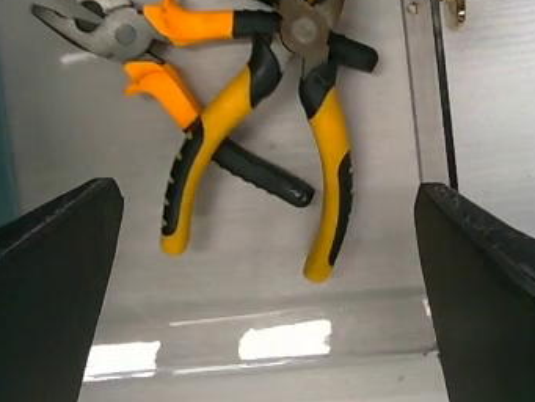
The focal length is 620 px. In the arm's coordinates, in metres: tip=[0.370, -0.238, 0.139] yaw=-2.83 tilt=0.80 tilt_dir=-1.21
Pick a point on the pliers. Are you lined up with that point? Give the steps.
Pliers: pixel (109, 27)
Where the gripper would land if lowered straight down: (290, 141)
Offset right in the image ~ -0.078 m
Offset up in the image ~ 0.049 m
Image right, in the arm's axes = (cos(yaw), sin(yaw)) = (cos(-2.83), sin(-2.83)) = (-0.952, -0.307)
Image up, in the arm's axes = (-sin(yaw), cos(yaw)) = (0.307, -0.952)
Move = offset right * image right + offset up * image up = -0.078 * (-0.952, -0.307) + 0.049 * (0.307, -0.952) = (0.089, -0.023) m
Goal = tip + move = (0.370, -0.238) + (0.089, -0.023) = (0.459, -0.261) m
Length of the move = sqrt(0.089**2 + (-0.023)**2) = 0.092 m
Lined up (within 0.02 m)? 0.092 >= 0.02, so no
